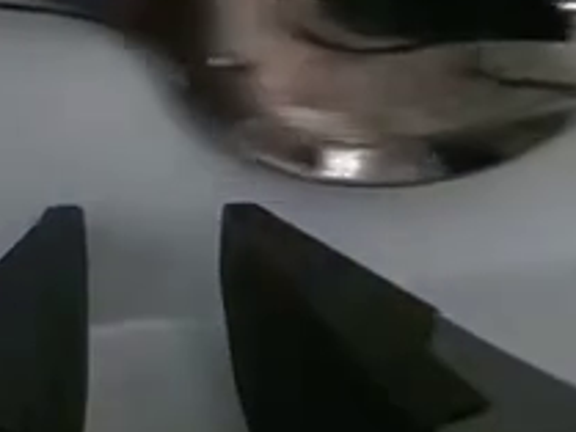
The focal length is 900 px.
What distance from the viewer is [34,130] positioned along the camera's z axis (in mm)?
101

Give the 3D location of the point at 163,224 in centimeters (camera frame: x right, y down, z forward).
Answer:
(-1.5, 0.1, 10.8)

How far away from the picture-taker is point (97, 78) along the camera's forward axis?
10.2 cm

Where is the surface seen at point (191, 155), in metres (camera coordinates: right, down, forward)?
(-0.012, -0.007, 0.108)

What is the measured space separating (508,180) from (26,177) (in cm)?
6.2

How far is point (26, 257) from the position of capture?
3.40 inches

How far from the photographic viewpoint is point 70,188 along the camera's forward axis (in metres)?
0.103

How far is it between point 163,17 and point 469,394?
56 mm

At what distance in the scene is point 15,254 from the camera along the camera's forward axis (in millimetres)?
87

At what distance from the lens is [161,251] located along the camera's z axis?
10.9 cm

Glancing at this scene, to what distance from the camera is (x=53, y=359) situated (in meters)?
0.070

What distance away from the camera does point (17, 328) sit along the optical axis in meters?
0.071

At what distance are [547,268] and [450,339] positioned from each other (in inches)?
2.16

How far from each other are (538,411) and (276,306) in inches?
1.11

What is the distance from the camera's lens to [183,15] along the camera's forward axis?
104mm

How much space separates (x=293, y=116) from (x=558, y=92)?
3.4cm

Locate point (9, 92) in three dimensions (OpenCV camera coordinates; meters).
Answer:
(-0.032, -0.014, 0.099)

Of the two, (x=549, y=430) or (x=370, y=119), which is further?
(x=370, y=119)

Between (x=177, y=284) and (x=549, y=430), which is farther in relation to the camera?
(x=177, y=284)
